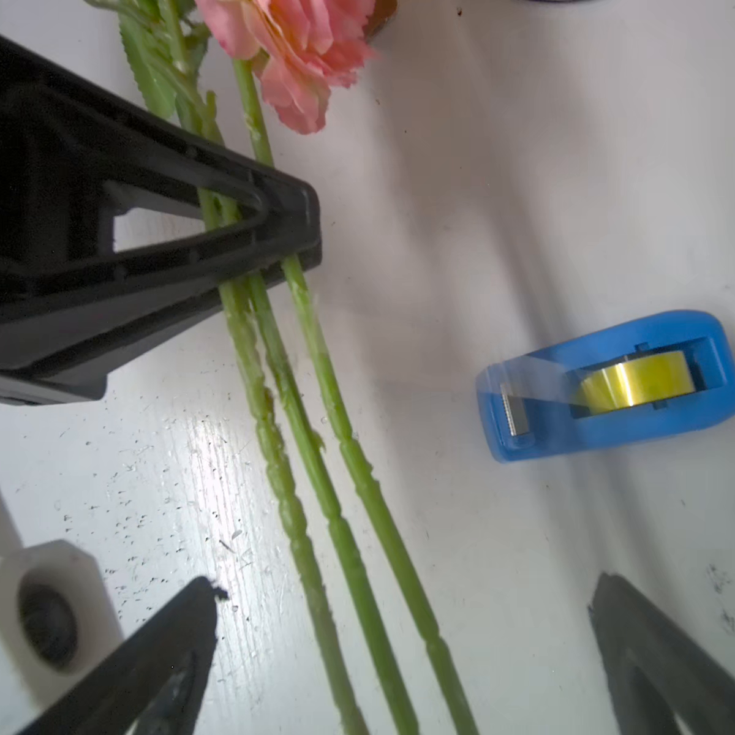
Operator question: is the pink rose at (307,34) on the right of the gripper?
No.
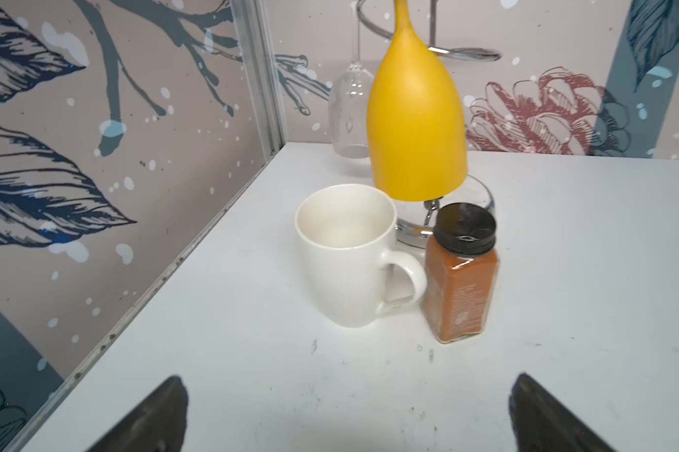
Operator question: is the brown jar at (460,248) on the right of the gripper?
Yes.
